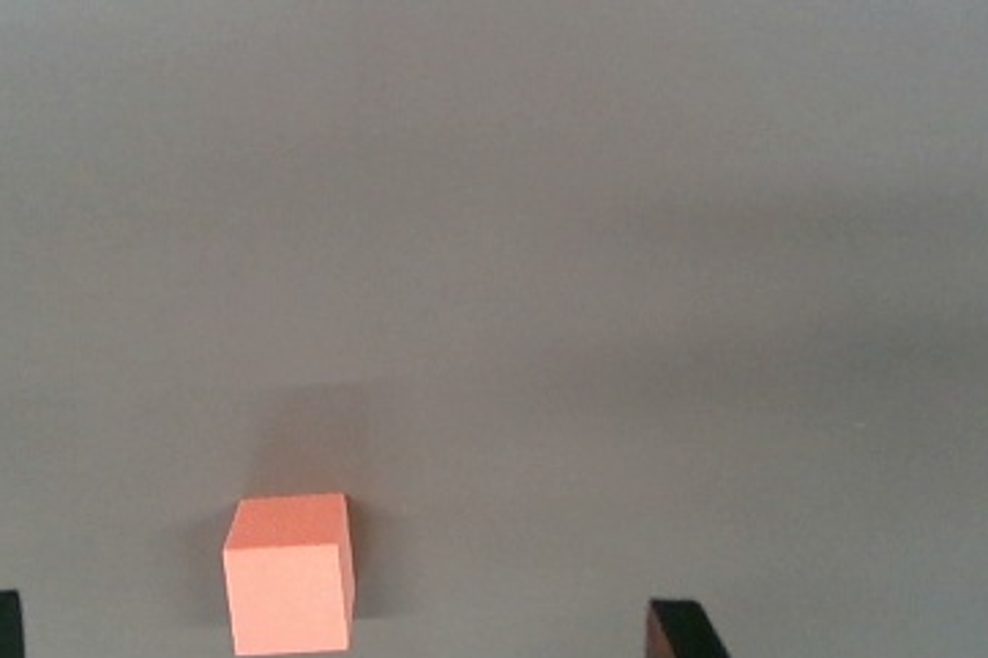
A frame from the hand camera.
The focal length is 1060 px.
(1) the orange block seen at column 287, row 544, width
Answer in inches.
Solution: Approx. 2.5 inches
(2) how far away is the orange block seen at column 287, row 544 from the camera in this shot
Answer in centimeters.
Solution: Approx. 54.7 centimeters
